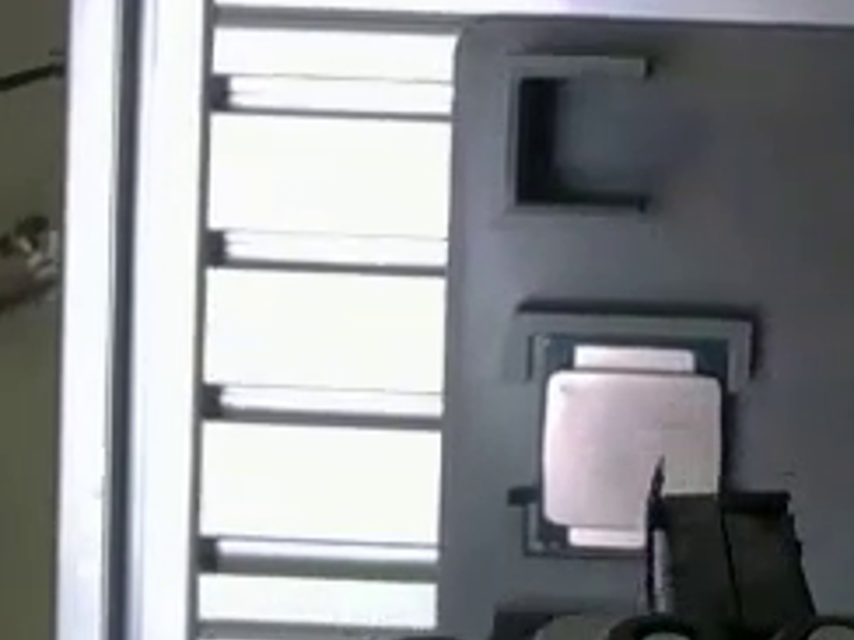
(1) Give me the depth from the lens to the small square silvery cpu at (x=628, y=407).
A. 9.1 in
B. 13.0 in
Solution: B
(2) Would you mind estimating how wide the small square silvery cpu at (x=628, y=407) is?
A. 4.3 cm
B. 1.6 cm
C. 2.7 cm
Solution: A
